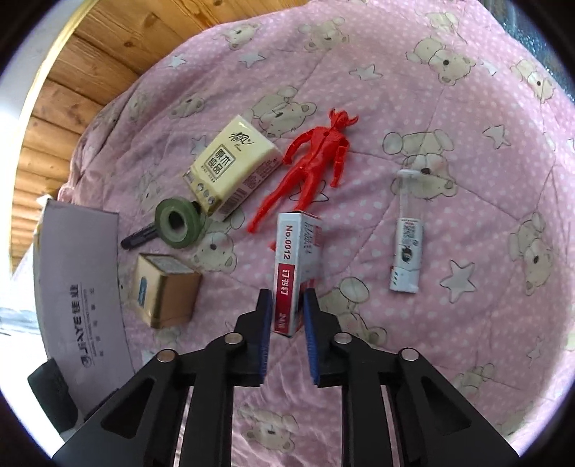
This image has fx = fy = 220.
Query: More than 100 mm between the camera and the surface at column 193, row 377? True or false?
Result: false
Query: More than 70 mm between the camera and the surface at column 420, row 117? True or false?
Result: true
Query: More than 70 mm between the camera and the surface at column 320, row 177? True or false?
Result: true
Query: More than 270 mm between the camera and the surface at column 266, row 97? True or false?
Result: false
Query: More than 70 mm between the camera and the surface at column 368, row 317? True or false?
Result: true
